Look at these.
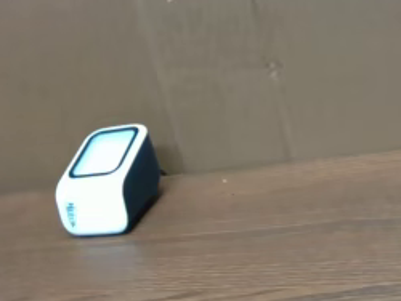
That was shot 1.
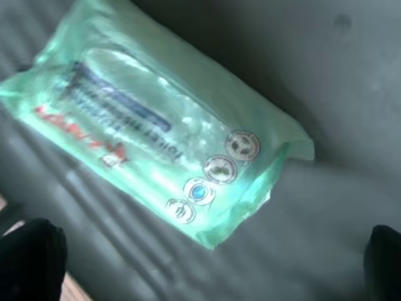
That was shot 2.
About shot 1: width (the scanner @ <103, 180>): 12.4 centimetres
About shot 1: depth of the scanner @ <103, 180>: 57.1 centimetres
